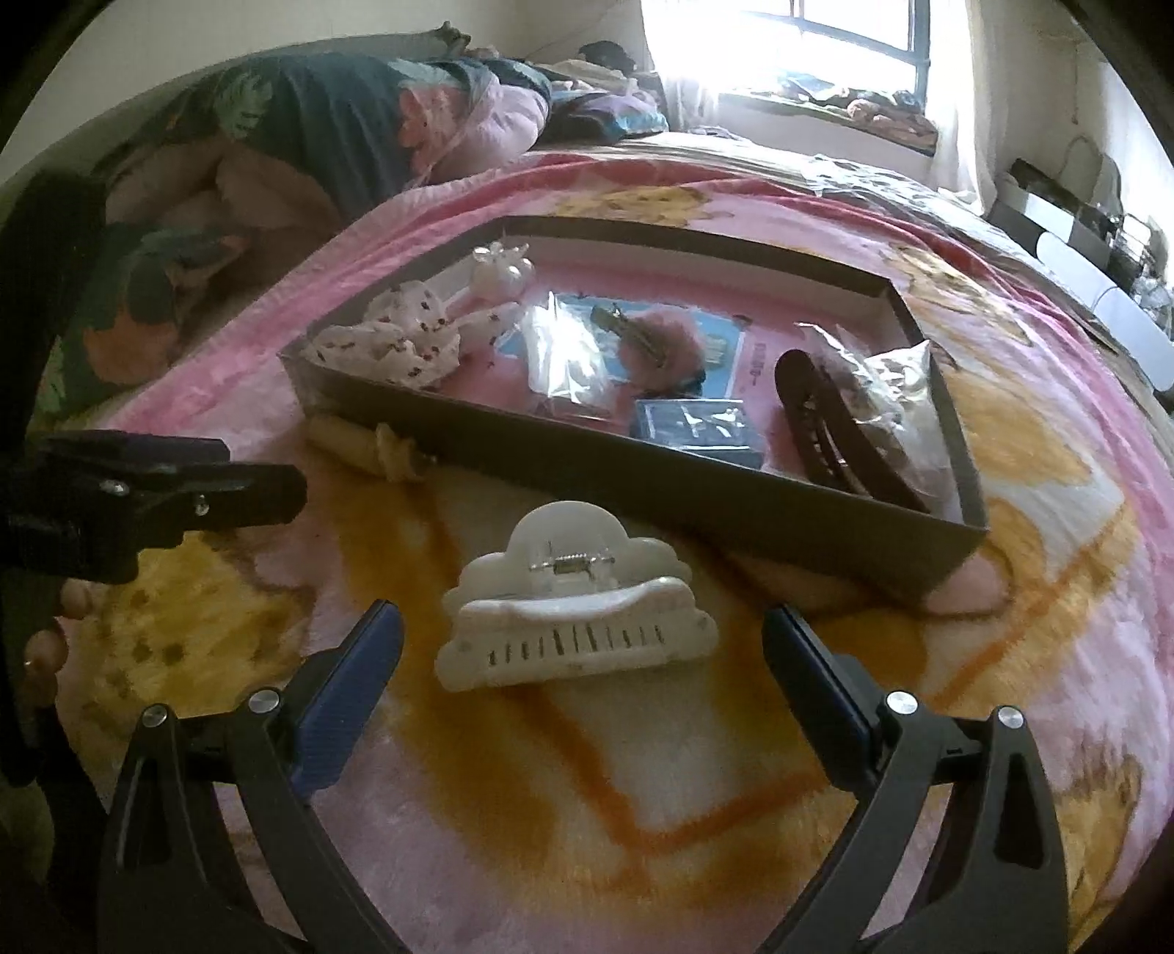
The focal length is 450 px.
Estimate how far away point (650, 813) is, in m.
0.09
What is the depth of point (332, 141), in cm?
33.5
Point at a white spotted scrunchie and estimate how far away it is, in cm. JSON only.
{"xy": [396, 344], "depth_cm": 18.5}
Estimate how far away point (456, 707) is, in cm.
10.8
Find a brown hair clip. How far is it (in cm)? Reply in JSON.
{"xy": [828, 425], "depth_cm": 15.3}
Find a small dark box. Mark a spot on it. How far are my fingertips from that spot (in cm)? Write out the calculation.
Where the fingertips would meet: pixel (586, 606), depth ≈ 12.9 cm
Small dark box: pixel (692, 429), depth ≈ 14.6 cm
Ahead = object depth - fingertip depth = 14.6 - 12.9 = 1.7 cm
Right of the fingertips ≈ 3.5 cm
Down from the fingertips ≈ -5.4 cm
Total distance = √(ahead² + right² + down²) = √(1.7² + 3.5² + (-5.4)²) = 6.7 cm
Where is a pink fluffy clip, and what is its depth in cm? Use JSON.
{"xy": [653, 344], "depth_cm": 18.4}
